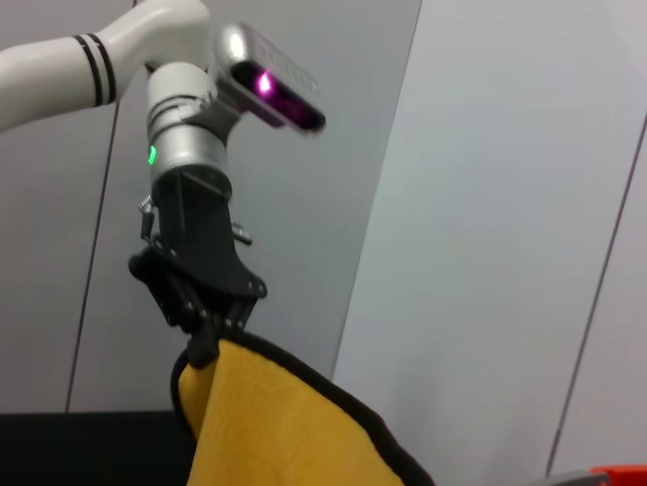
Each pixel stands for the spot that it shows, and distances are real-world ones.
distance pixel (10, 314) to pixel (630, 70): 73.0 cm
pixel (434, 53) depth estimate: 87.2 cm
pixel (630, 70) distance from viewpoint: 62.8 cm
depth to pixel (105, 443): 74.9 cm
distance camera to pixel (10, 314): 72.0 cm
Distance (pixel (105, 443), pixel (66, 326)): 15.0 cm
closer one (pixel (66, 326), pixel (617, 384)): pixel (617, 384)
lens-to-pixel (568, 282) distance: 65.5 cm
